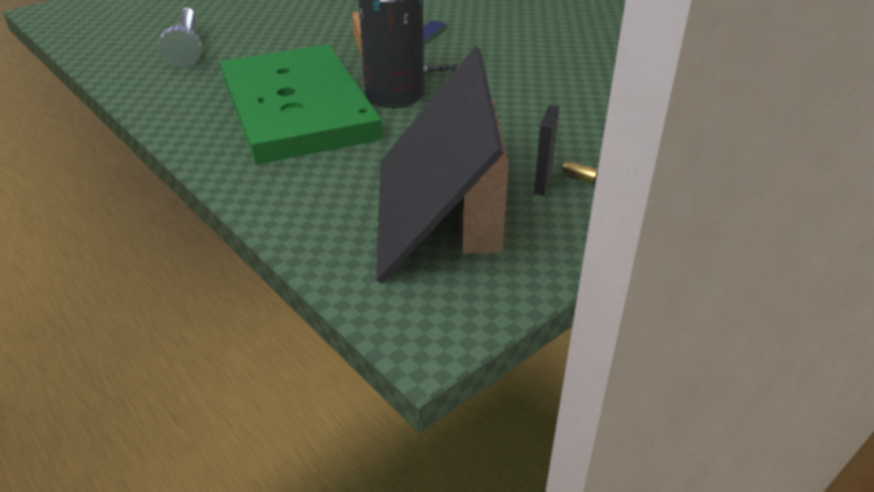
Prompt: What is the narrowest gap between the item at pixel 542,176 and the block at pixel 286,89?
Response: 16.5 cm

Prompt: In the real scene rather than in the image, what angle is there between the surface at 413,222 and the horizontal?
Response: 52 deg

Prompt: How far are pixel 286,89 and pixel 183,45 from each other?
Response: 16.9 cm

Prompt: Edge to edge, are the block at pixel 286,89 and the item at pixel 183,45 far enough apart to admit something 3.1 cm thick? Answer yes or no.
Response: Yes

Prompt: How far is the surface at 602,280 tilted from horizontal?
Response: 90 deg

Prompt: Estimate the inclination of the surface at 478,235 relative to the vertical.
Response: 0 deg

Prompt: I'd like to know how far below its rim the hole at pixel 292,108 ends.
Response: 0.5 cm

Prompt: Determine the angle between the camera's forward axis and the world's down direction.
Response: 52 deg

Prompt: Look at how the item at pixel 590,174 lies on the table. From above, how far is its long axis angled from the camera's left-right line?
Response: 33 deg

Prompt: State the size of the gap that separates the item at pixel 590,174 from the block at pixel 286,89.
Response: 18.4 cm

